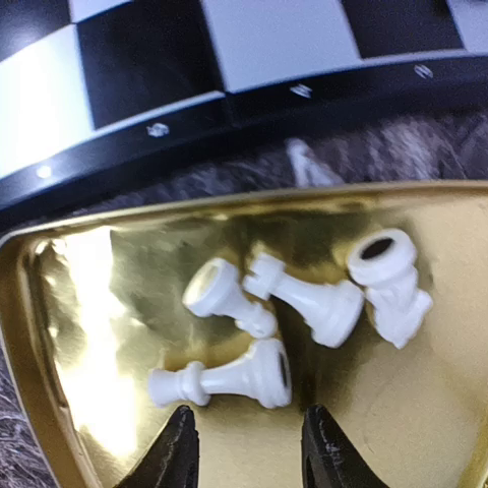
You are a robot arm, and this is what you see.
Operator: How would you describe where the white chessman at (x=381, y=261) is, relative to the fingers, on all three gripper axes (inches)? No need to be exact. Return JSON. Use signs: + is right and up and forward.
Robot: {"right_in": 1, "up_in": 2, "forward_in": 0}
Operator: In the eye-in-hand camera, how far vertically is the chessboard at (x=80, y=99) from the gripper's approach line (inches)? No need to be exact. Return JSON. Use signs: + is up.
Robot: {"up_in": 3}
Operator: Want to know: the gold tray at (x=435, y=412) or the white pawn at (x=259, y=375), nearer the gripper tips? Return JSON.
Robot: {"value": "white pawn"}
